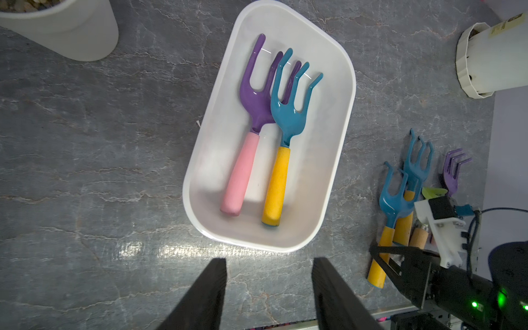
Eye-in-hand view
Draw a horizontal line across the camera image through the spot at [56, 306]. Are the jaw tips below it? No
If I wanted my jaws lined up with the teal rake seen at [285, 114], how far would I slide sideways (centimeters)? Right by 2.7 cm
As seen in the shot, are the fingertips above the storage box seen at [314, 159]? No
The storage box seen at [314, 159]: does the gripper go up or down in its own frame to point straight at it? Down
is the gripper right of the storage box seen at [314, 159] No
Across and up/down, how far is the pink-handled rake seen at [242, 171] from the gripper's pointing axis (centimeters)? Left by 2.9 cm, down by 2.7 cm
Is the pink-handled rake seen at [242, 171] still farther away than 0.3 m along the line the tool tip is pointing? No
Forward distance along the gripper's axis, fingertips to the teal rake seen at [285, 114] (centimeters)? 19.1 cm
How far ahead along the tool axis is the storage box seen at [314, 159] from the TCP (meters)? 0.173 m
